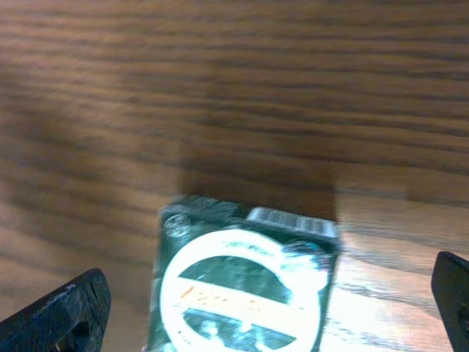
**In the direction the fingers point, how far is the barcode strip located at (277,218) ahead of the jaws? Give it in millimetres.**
26 millimetres

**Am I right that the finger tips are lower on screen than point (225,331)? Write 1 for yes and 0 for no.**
0

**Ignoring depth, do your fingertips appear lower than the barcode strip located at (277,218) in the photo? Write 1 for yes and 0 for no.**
1

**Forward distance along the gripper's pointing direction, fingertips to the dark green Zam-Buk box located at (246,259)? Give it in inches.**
0.4 inches

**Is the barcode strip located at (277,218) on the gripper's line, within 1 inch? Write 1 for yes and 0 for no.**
1

